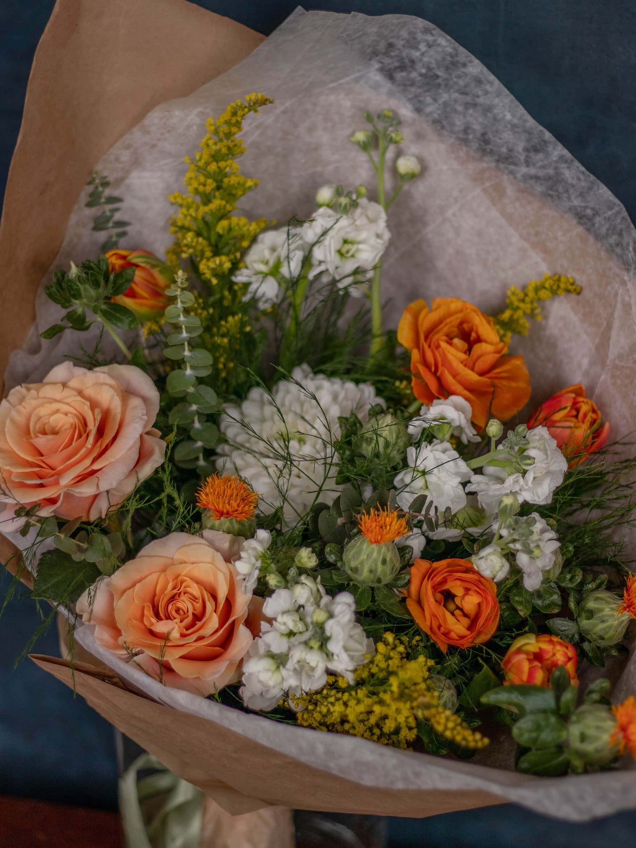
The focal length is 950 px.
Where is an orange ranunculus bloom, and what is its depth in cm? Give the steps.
Position in the image: (462, 359)
Edges: (404, 310), (518, 409)
Size in pixels = √((518 - 404)² + (409 - 310)²) = 151 px
Real size ≈ 8.2 cm
Depth = focal length × real size / size in pixels = 950 × 8.2 / 151 = 51.6 cm
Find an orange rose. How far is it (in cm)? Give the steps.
Position in the image: (177, 611)
Edges: (84, 592), (257, 630)
Size in pixels = √((257 - 84)² + (630 - 592)²) = 177 px
Real size ≈ 8.1 cm
Depth = focal length × real size / size in pixels = 950 × 8.1 / 177 = 43.5 cm
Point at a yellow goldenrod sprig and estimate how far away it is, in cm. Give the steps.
Position in the image: (385, 701)
Edges: (290, 698), (487, 740)
Size in pixels = √((487 - 290)² + (740 - 698)²) = 201 px
Real size ≈ 8.9 cm
Depth = focal length × real size / size in pixels = 950 × 8.9 / 201 = 42.1 cm
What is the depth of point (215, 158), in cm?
52.1
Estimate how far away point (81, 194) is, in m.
0.56
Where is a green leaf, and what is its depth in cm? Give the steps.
Position in the image: (521, 699)
Edges: (482, 696), (555, 701)
Size in pixels = √((555 - 482)² + (701 - 696)²) = 73 px
Real size ≈ 3.1 cm
Depth = focal length × real size / size in pixels = 950 × 3.1 / 73 = 40.3 cm
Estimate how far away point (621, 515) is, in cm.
49.3
